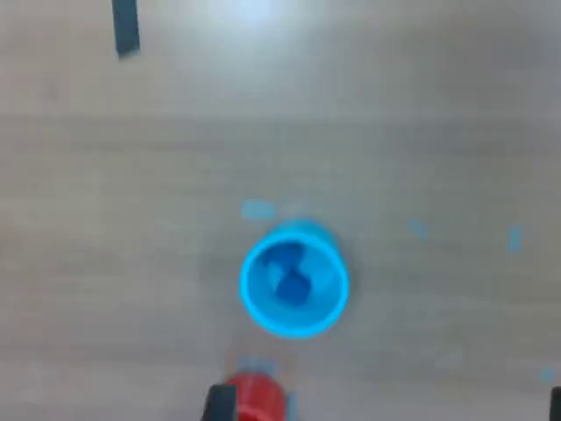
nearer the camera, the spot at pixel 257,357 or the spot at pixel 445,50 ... The spot at pixel 445,50
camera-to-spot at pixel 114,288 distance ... 58.8 cm
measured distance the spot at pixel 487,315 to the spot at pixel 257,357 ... 24.8 cm
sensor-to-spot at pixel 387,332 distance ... 57.0 cm
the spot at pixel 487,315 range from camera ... 55.2 cm
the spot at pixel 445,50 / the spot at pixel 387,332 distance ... 28.8 cm
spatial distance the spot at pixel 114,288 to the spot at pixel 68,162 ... 14.3 cm
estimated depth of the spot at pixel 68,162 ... 55.1 cm
